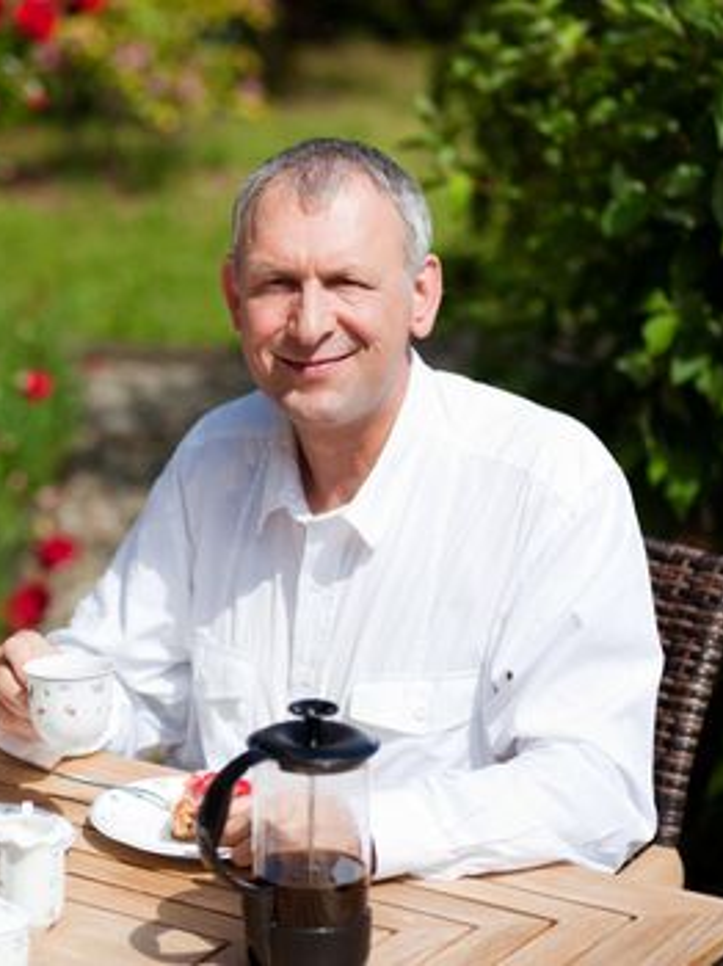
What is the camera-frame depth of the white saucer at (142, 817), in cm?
271.5
